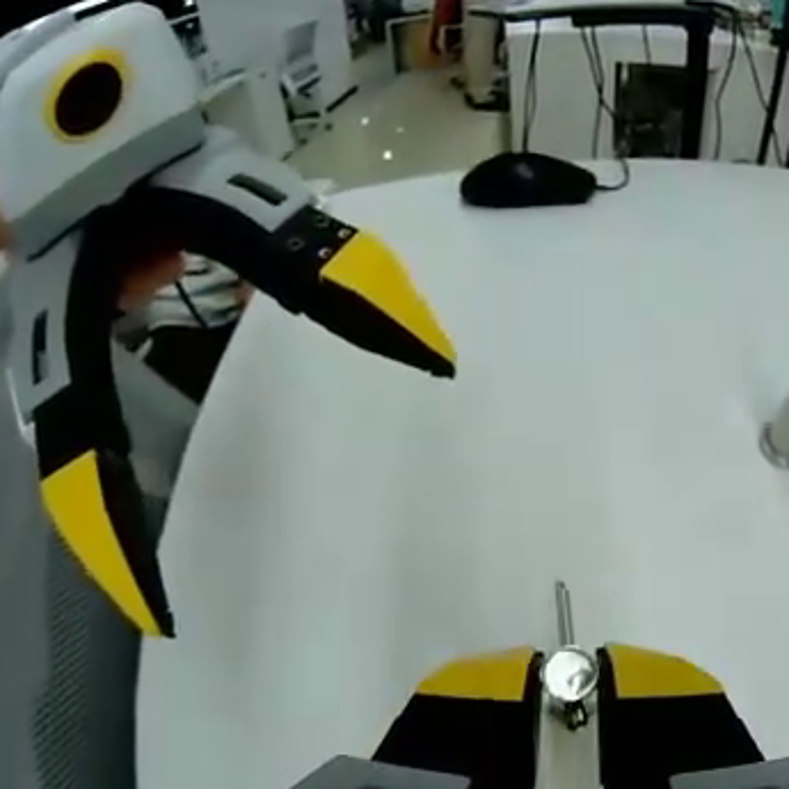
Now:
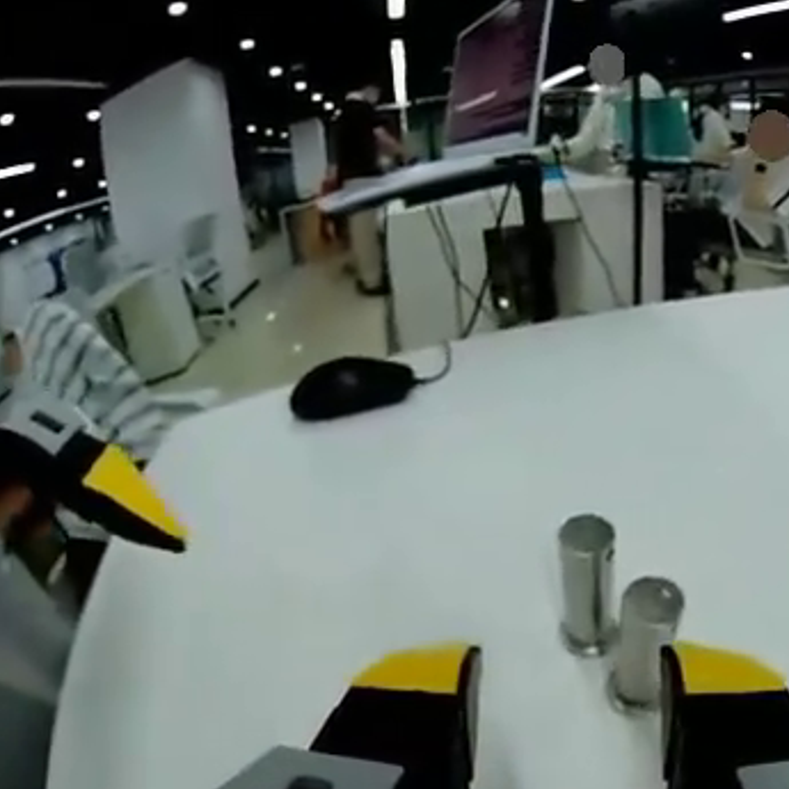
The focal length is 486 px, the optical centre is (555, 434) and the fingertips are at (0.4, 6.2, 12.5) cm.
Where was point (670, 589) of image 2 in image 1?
out of view
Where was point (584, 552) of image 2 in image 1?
out of view
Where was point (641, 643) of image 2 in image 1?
out of view
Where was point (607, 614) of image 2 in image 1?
out of view
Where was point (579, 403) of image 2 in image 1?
[759, 244]
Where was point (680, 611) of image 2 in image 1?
out of view
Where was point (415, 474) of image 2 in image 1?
[605, 274]
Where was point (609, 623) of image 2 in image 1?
out of view
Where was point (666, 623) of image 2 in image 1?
out of view
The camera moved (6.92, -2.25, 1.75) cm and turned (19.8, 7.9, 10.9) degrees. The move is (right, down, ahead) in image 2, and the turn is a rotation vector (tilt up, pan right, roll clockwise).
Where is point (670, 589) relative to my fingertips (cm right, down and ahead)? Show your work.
Same point in image 1: out of view, so can't triangulate
Depth ≈ 13.8 cm
Right of the camera ≈ 3.5 cm
Down from the camera ≈ 4.7 cm
From the fingertips = (right, down, depth) − fingertips = (3.5, 4.7, 13.8) − (0.4, 6.2, 12.5) = (3.1, -1.5, 1.3) cm
Between the fingers? maybe
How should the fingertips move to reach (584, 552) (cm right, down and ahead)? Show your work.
Same point in image 1: out of view, so can't triangulate
Depth ≈ 15.7 cm
Right of the camera = (x − centre x) × depth / focal length = (584 − 555) × 15.7 / 486 = 0.9 cm
Down from the camera = (y − centre y) × depth / focal length = (552 − 434) × 15.7 / 486 = 3.8 cm
From the fingertips = (right, down, depth) − fingertips = (0.9, 3.8, 15.7) − (0.4, 6.2, 12.5) = (0.5, -2.4, 3.2) cm
Between the fingers? no
